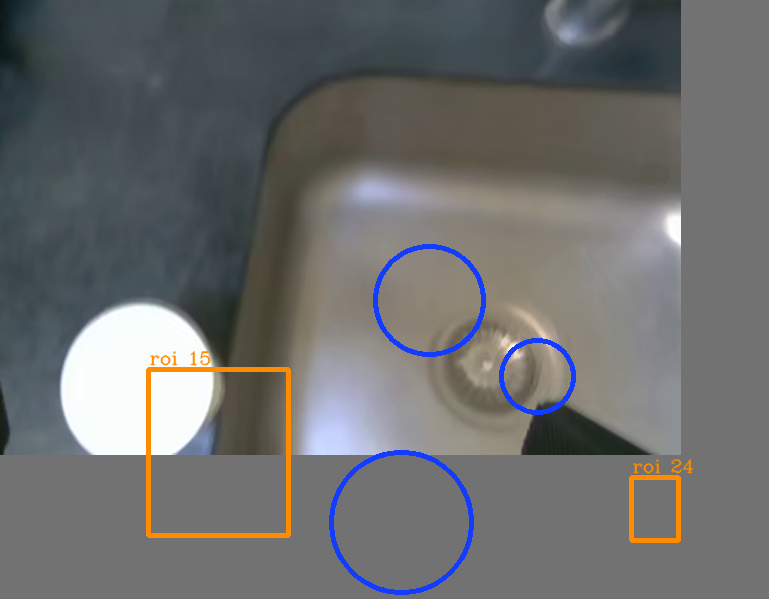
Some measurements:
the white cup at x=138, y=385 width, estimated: 7 centimetres.
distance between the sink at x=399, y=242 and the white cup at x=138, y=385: 21 centimetres.
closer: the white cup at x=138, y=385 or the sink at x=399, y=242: The white cup.
